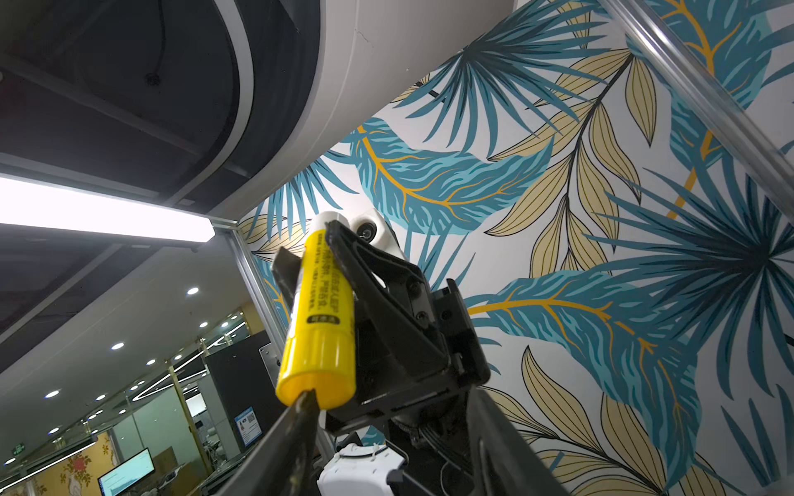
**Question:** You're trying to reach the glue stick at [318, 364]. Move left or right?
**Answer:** Left.

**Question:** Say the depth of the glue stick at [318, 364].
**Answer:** 8.5cm.

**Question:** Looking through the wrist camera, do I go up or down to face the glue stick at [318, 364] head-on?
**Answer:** Up.

